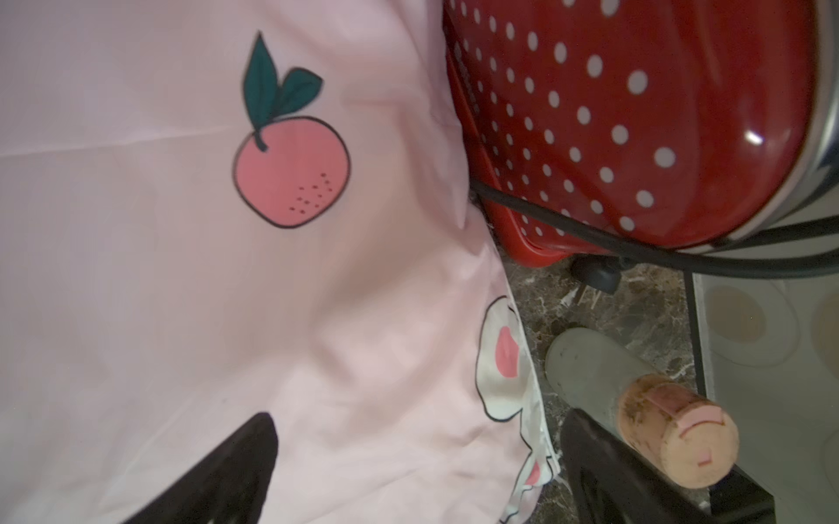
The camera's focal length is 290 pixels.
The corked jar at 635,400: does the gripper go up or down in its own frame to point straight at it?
down
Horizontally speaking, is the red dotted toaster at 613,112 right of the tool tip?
yes
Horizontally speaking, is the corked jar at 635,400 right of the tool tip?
yes
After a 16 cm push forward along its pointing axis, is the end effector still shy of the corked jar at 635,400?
no
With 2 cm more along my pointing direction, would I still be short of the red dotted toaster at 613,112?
yes
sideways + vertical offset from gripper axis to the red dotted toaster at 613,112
6.9 cm to the right, 8.5 cm up
